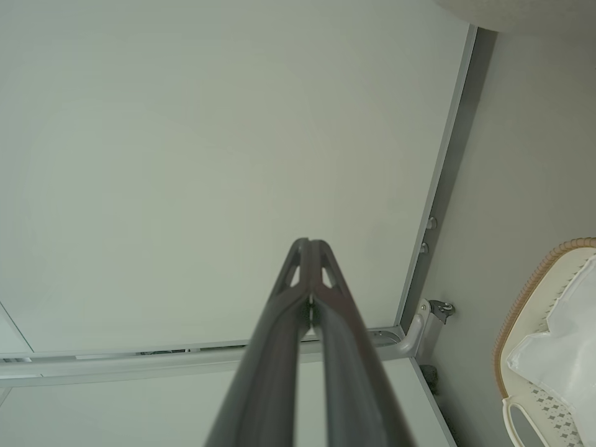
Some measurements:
Q: I'd like to know which is nearer the camera: point 9,64 or point 47,278. Reply in plain English.
A: The nearer one is point 9,64.
Q: Is point 109,179 more remote from the camera than point 405,361? (yes/no)
A: no
Q: Pick the farther one: point 251,243 or point 405,61. Reply in plain English.
A: It would be point 251,243.
Q: If I'm looking through this camera, how far away is point 504,296? Reply in plain English.
A: Looks like 63.1 centimetres.
Q: how far away is point 405,361 from point 504,296
Reply in plain English.
A: Roughly 37.8 centimetres.
